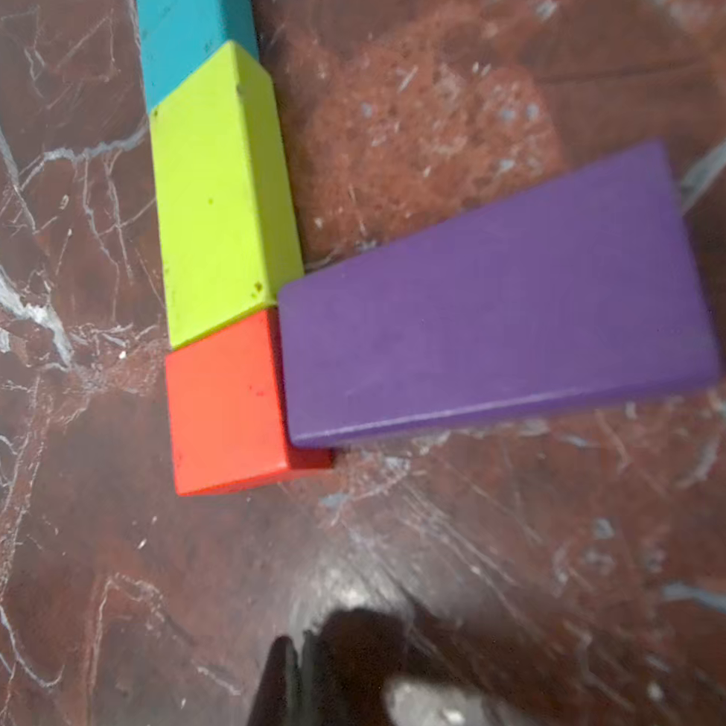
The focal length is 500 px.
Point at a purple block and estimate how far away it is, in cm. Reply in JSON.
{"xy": [528, 309], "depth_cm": 6.8}
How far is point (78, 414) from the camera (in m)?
0.158
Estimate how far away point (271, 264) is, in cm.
10.0
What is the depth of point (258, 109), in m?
0.112
